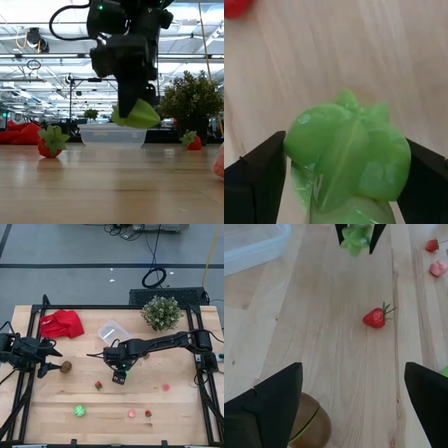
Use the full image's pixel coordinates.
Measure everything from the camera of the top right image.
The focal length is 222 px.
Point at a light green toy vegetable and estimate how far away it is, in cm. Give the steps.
Location: (347, 148)
Edge pixels: (289, 157), (410, 157)
Size in the image = 410 - 289 = 121 px
Physical size ≈ 4.5 cm
Depth = focal length × physical size / size in the image = 222 × 4.5 / 121 = 8.3 cm
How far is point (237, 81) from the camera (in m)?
0.175
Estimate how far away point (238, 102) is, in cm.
17.8
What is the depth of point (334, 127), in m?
0.083
